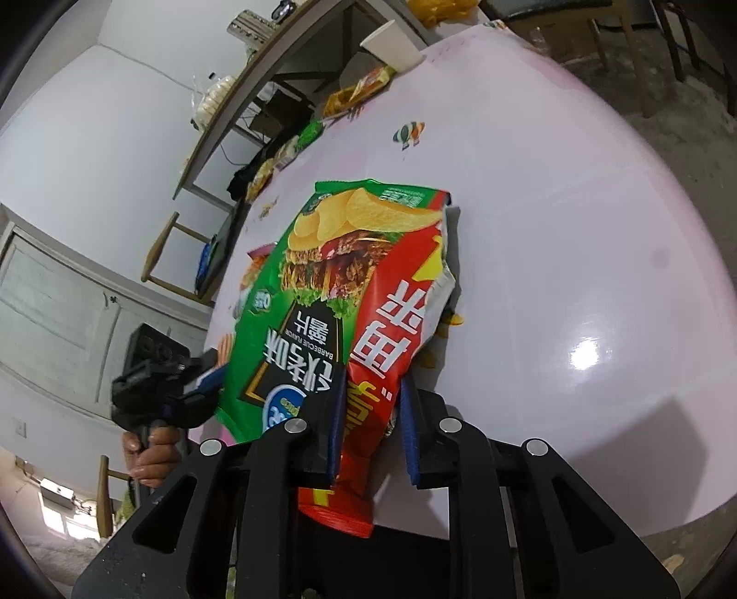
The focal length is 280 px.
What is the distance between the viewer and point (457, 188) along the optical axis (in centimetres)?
15.0

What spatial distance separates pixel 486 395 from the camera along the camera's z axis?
96 mm

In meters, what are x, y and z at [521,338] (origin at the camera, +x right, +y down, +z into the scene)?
(0.054, 0.013, 0.095)

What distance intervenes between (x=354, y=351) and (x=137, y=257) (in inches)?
72.62

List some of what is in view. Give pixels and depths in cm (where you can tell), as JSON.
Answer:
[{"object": "paper cup", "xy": [392, 49]}, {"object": "red bag", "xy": [392, 332], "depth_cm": 11.3}, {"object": "green chip bag", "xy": [295, 295], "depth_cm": 14.7}, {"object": "pale table", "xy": [576, 240], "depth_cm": 9.1}]

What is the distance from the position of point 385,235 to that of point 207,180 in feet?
5.75

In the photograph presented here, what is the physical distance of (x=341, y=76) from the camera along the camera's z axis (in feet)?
3.28

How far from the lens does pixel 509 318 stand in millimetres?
102

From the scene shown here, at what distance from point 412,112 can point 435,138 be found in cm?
8.0

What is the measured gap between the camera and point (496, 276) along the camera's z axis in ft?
0.37

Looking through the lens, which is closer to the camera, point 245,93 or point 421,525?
point 421,525

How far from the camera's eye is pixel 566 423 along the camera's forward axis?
71 millimetres

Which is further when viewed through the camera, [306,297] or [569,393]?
[306,297]

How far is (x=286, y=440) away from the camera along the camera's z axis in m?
0.07

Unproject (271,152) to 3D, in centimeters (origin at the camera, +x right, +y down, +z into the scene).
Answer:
(-45.7, -66.3, 104.9)

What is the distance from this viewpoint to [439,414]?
3.31 inches

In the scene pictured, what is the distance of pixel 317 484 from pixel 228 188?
1.45 metres

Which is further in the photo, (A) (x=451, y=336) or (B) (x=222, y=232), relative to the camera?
(B) (x=222, y=232)
